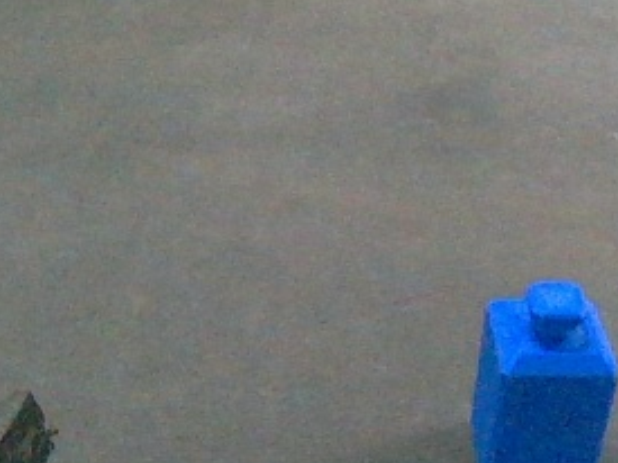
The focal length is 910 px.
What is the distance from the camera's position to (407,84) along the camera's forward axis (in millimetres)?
761

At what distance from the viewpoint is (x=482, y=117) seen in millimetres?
702

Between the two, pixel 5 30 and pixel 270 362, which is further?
pixel 5 30

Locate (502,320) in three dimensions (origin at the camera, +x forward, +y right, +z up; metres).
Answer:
(0.356, 0.077, -0.035)

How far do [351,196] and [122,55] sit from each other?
0.321 metres

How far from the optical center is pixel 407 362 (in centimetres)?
44.4

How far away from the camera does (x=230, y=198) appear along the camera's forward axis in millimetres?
588

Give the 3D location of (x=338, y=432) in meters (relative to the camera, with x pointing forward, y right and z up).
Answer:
(0.403, 0.013, -0.089)

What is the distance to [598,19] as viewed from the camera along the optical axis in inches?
36.57

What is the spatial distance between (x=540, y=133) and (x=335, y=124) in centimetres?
15.5

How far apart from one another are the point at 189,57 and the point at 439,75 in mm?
219

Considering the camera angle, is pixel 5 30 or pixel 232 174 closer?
pixel 232 174

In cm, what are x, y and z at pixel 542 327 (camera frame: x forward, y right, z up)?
(33.6, 8.8, -3.6)

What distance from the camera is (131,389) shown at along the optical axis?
0.428 meters

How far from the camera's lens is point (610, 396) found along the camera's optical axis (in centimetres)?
33.6

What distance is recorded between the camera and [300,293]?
0.495 meters

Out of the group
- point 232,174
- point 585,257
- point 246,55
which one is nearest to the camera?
point 585,257

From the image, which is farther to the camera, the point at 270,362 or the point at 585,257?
the point at 585,257

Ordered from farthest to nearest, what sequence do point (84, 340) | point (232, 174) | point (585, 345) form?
point (232, 174), point (84, 340), point (585, 345)

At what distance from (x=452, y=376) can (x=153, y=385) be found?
14.2 centimetres

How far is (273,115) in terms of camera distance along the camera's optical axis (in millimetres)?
702

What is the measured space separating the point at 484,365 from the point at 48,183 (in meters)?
0.348

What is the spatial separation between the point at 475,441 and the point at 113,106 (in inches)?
17.23
